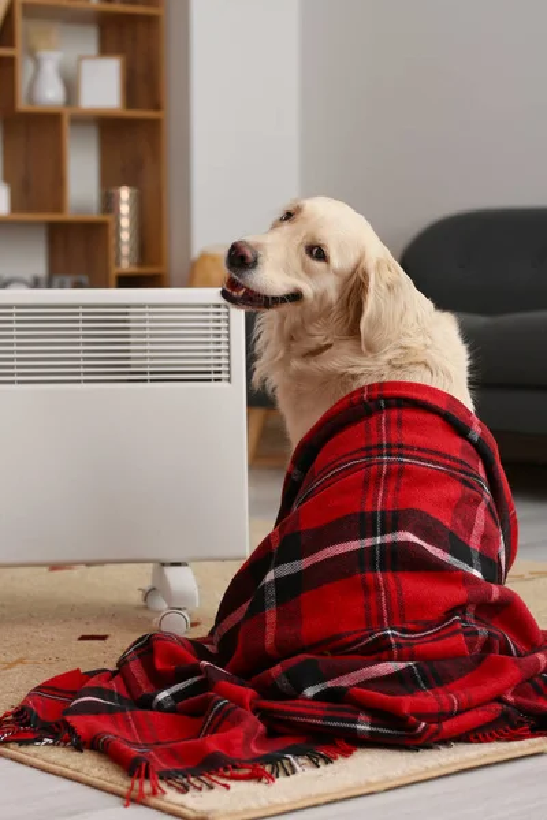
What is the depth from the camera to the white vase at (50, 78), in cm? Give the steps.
Opposite edges: (48, 50), (48, 106)
Physical span across the line of sight ~ 22.9 cm
Span in pixels = 106 - 50 = 56 px
Focal length ~ 1260 px
Distance = focal length * physical span / span in pixels = 1260 * 22.9 / 56 = 515.2 cm
